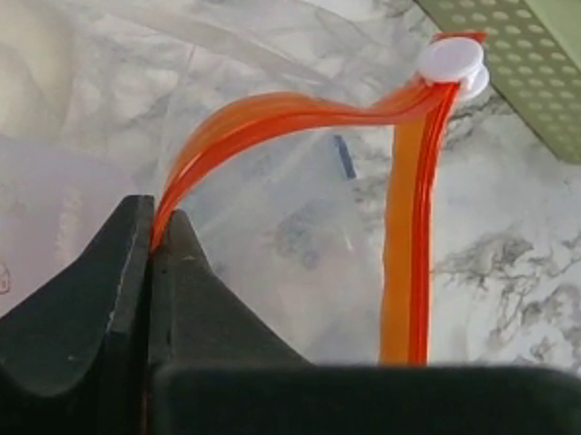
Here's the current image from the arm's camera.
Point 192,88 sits 402 mm from the camera.
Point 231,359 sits 77 mm from the camera.
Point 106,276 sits 101 mm from the camera.
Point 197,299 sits 95 mm from the camera.
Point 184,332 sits 84 mm from the camera.
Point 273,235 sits 441 mm from the camera.
